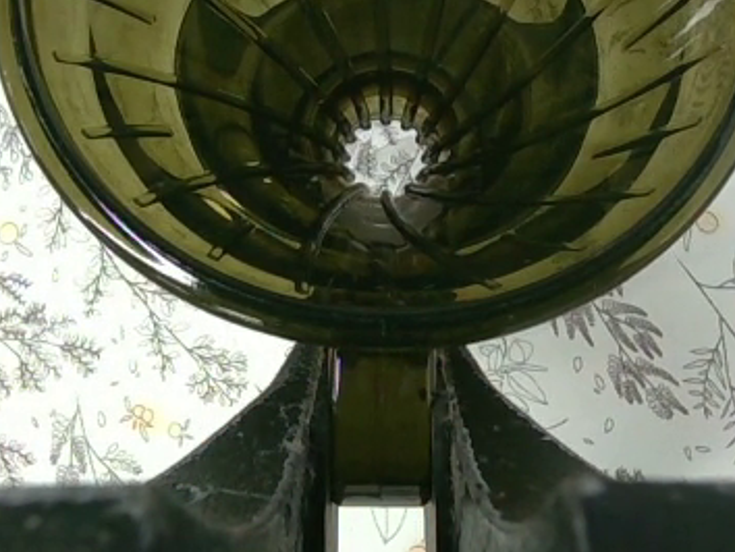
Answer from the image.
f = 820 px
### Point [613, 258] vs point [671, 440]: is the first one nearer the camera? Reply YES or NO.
YES

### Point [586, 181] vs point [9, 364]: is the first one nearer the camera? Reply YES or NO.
YES

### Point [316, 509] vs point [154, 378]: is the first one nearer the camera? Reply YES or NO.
YES

